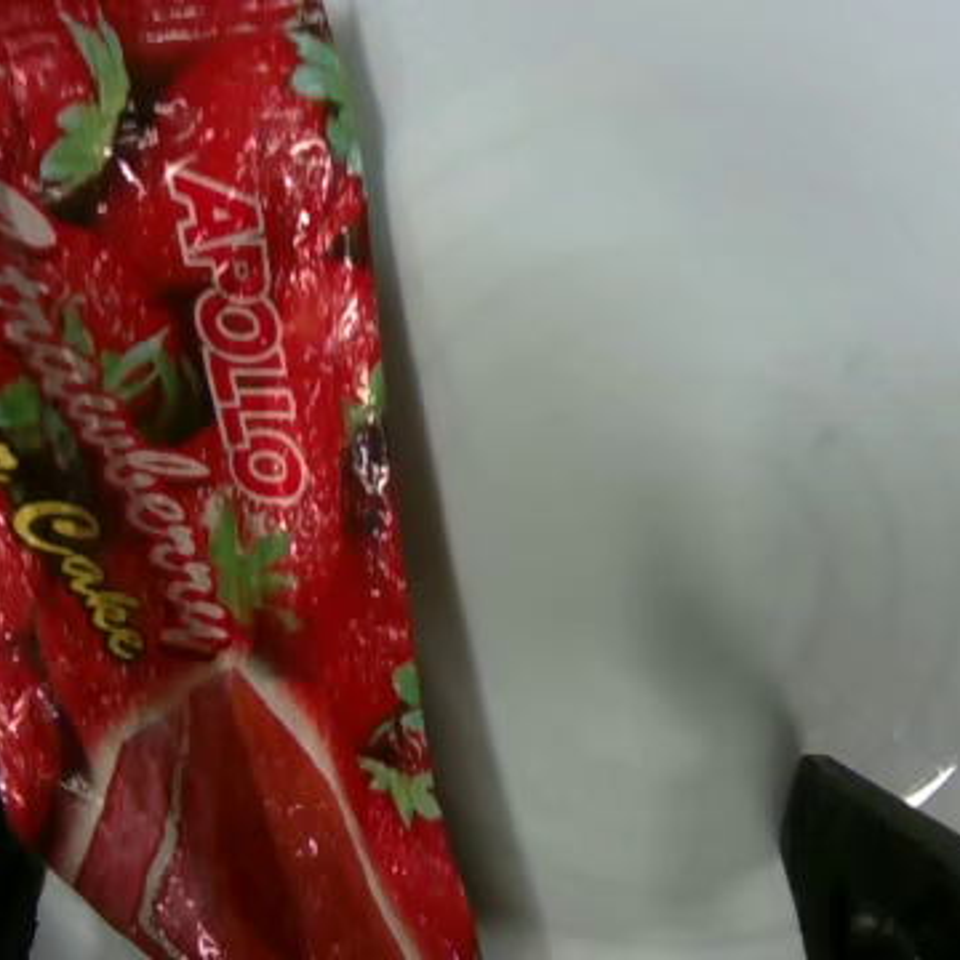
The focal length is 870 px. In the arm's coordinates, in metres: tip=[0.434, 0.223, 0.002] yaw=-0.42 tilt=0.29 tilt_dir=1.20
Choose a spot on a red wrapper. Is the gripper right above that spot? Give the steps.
Red wrapper: pixel (46, 177)
Where the gripper would land: (413, 795)
Error right in the picture ≈ -0.033 m
Error up in the picture ≈ 0.063 m
Picture right, in the arm's axes = (cos(yaw), sin(yaw)) = (cos(-0.42), sin(-0.42)) = (0.913, -0.408)
Picture up, in the arm's axes = (-sin(yaw), cos(yaw)) = (0.408, 0.913)
Move = error right × picture right + error up × picture up = -0.033 × (0.913, -0.408) + 0.063 × (0.408, 0.913) = (-0.004, 0.071) m
Goal = tip + move = (0.434, 0.223) + (-0.004, 0.071) = (0.430, 0.294) m
Length of the move = √((-0.004)² + 0.071²) = 0.071 m
Lined up (within 0.02 m)? 0.071 ≥ 0.02, so no
